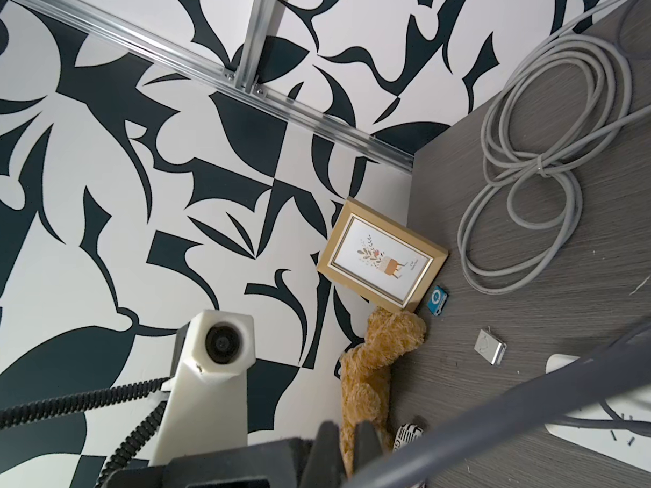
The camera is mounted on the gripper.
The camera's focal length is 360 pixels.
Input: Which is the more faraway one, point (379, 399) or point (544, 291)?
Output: Point (379, 399).
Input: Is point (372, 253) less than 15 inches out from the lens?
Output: No.
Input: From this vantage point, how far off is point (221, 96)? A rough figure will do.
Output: 29 inches.
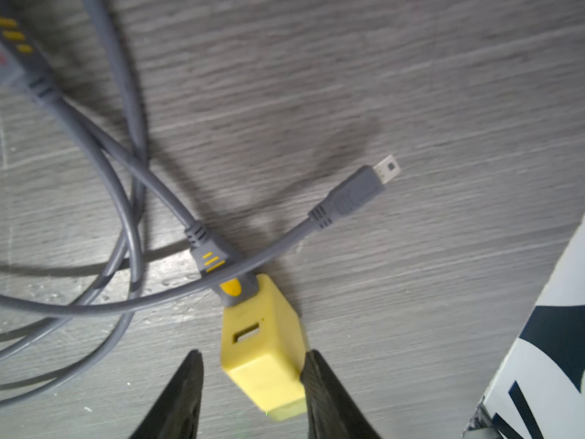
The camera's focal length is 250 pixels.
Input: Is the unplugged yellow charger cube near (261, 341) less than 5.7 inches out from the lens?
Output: Yes.
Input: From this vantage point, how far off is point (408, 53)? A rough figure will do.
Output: 3 inches.
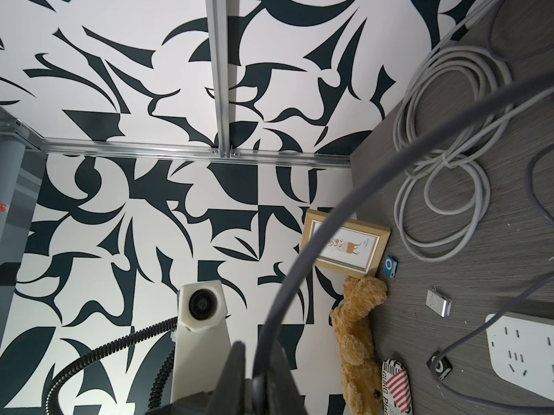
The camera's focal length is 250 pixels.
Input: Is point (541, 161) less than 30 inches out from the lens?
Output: Yes.
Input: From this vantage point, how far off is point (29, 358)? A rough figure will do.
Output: 22 inches.
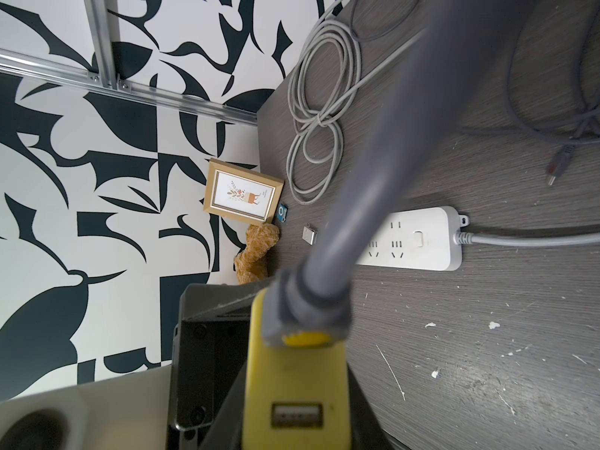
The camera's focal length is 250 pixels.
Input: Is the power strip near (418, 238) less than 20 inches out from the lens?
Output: Yes.
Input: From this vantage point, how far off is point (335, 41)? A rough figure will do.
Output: 19 inches.
